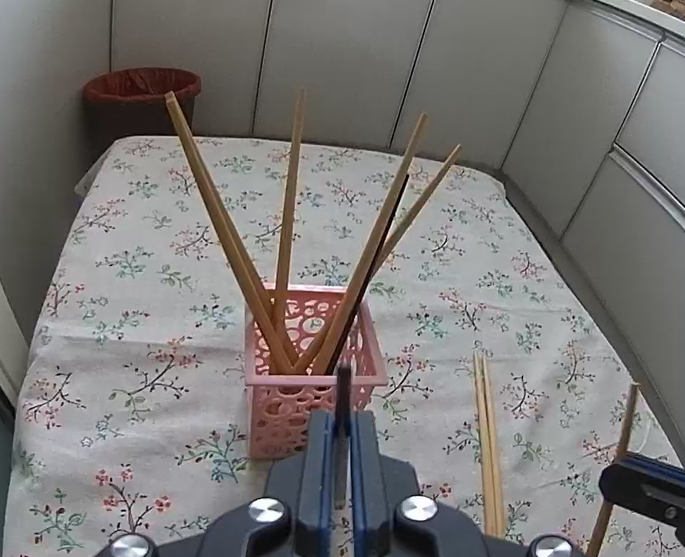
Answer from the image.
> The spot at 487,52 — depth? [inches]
I'd say 42.3 inches.
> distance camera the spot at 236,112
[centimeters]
It's about 108.6 centimeters away.
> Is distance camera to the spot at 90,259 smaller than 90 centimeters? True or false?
True.
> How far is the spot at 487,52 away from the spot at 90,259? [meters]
About 1.138 meters apart.
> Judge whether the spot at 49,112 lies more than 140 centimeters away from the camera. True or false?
False.
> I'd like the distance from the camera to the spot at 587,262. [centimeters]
It's roughly 100.4 centimeters from the lens.
